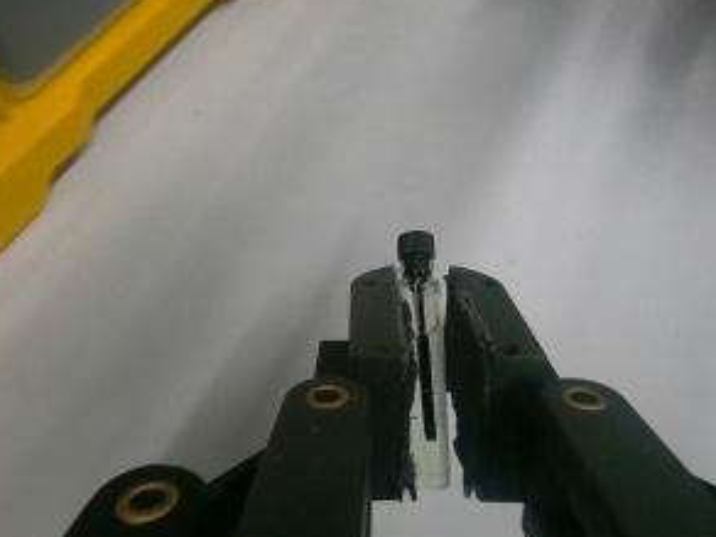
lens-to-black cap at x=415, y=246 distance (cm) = 10
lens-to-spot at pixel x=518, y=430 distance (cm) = 7
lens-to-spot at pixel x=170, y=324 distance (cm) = 16
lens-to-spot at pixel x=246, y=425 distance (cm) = 15
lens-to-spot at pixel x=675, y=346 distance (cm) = 18
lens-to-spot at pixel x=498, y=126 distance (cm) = 22
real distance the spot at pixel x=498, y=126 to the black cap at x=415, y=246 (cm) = 14
